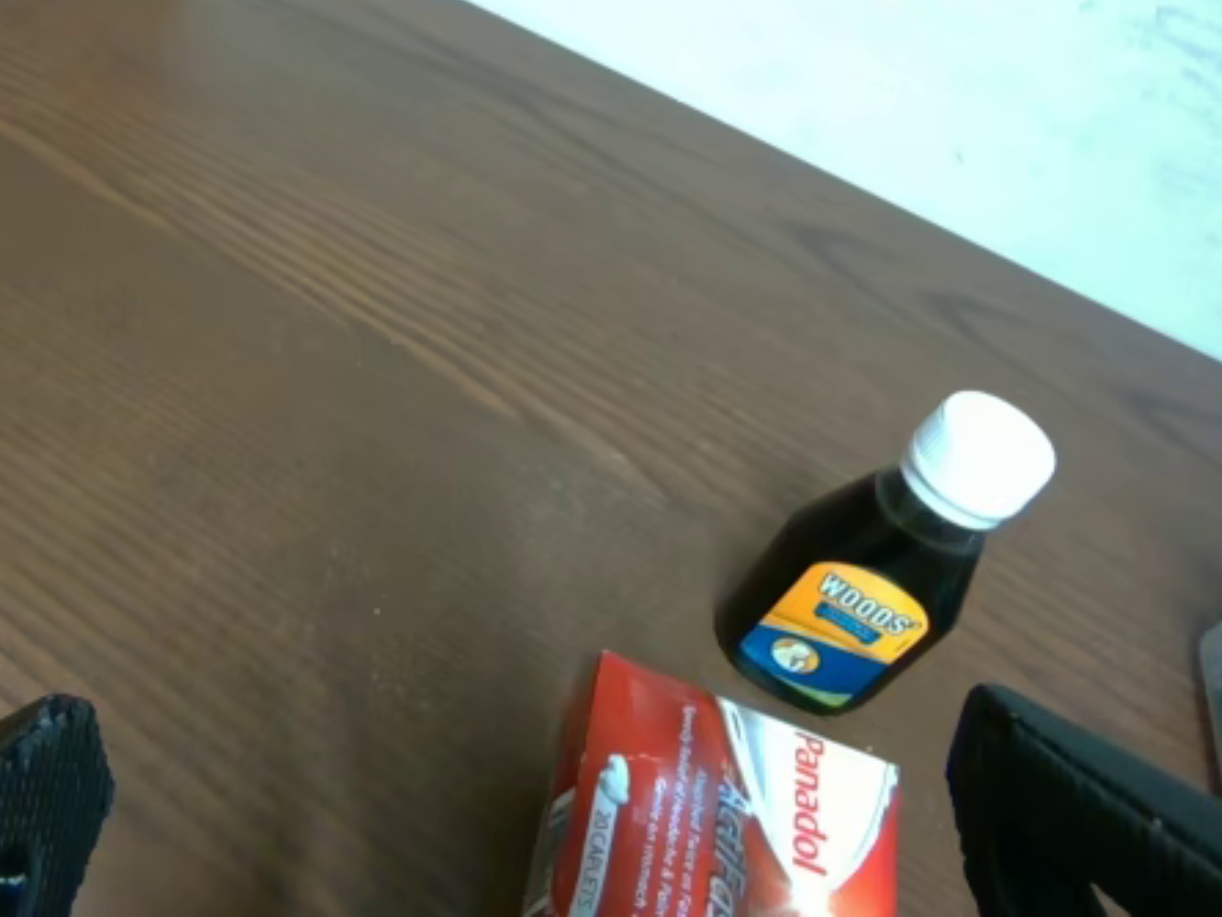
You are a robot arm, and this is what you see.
Question: Taking x to grow rightward, would the offset dx = x_object - x_centre for the white cap at (981, 461) be negative or positive?
A) negative B) positive
Answer: B

Question: Does hugging the left side of the frame give more or less clearance from the bottle at (840, 609) than hugging the right side?
A) more B) less
Answer: A

